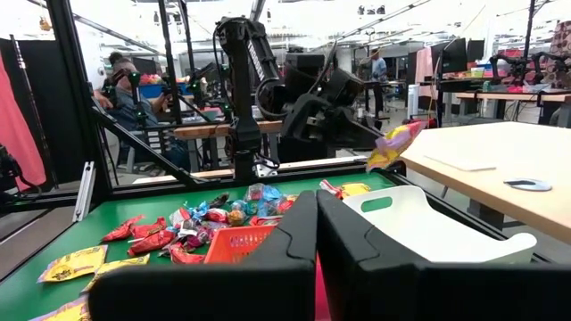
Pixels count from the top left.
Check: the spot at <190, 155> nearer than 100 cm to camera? no
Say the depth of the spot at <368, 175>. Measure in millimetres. That's 760 mm.
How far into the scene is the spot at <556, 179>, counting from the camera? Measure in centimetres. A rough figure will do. The depth is 59 cm.
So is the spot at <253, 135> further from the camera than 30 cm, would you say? yes
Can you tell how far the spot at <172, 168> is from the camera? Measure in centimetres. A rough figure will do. It's about 73 cm away.
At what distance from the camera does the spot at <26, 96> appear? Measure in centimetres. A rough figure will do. Somewhere near 292 cm.
